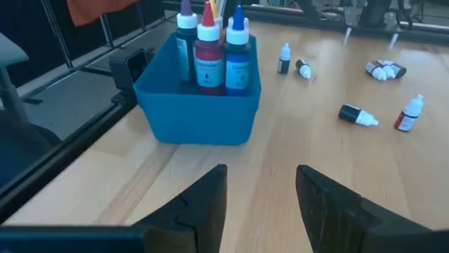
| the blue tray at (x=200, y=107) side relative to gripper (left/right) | Left. |
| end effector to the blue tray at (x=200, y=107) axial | 0.138 m. |
